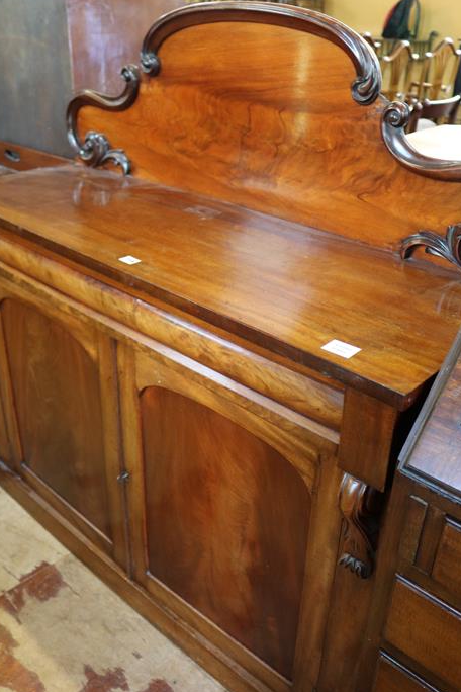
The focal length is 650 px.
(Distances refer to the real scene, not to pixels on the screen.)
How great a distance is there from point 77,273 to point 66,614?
0.96 meters

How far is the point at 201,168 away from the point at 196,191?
6 cm

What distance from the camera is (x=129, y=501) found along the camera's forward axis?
159cm

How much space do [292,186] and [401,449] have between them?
0.76 meters

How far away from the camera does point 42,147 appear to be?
2.37 meters

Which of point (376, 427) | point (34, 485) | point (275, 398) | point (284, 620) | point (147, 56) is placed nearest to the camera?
point (376, 427)

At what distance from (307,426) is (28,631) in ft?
3.64

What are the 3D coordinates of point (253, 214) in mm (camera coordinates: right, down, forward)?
(53, -308, 1535)

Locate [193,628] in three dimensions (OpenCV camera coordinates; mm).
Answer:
(-91, 698, 1587)

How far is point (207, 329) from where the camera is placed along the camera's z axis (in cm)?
117

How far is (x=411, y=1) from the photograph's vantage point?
6.27 metres

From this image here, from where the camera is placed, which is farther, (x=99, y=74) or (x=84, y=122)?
(x=99, y=74)

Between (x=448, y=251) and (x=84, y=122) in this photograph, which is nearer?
(x=448, y=251)

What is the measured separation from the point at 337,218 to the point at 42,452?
43.3 inches

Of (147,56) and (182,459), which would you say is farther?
(147,56)

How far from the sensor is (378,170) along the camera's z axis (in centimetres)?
131

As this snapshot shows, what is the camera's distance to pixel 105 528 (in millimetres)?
1757

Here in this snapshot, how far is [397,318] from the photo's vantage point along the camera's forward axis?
1066 mm

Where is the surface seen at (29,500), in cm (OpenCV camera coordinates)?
(-64, 49, 204)

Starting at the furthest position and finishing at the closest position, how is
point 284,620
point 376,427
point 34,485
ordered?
point 34,485 > point 284,620 > point 376,427

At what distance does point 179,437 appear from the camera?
1.37m

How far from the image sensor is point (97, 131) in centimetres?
186

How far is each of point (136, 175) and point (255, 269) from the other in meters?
0.73
